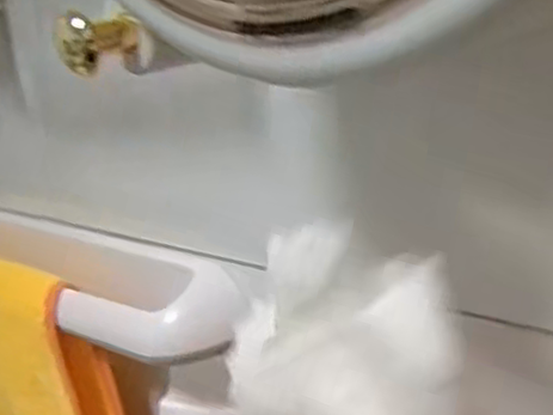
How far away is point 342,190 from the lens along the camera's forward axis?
15.09 inches

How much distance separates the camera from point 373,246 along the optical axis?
380mm

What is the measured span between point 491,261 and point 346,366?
0.491ft

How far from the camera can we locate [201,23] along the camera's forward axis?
0.197 m

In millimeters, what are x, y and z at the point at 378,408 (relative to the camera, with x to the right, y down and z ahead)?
(26, 51, 191)

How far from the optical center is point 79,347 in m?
0.536

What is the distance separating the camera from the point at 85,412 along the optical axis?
1.808 ft

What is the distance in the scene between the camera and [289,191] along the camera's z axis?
39.6cm

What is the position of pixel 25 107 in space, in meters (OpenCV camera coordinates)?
(-0.182, -0.071, 0.592)

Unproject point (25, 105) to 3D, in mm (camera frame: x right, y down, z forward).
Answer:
(-182, -72, 593)

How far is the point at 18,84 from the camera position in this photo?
0.584 metres

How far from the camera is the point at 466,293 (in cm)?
32.5

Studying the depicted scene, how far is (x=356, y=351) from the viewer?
19.4cm
